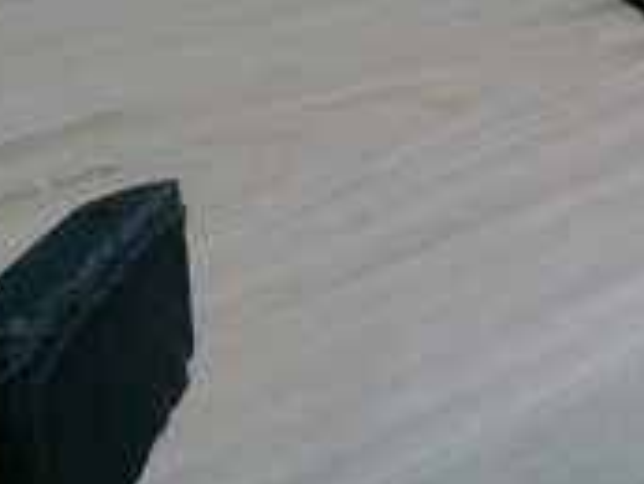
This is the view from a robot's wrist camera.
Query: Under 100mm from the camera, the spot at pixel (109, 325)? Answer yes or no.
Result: Yes.
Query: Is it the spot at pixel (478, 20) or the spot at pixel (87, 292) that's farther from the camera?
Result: The spot at pixel (478, 20), I'd say.
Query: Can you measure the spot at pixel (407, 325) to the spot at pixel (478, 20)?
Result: I'd say 148mm.
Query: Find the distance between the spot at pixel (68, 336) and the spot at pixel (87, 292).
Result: Straight line: 6mm.
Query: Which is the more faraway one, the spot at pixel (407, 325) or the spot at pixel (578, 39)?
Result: the spot at pixel (578, 39)
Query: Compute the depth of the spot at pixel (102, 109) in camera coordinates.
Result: It's roughly 281mm from the lens.
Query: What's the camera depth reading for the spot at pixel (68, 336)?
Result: 75mm.
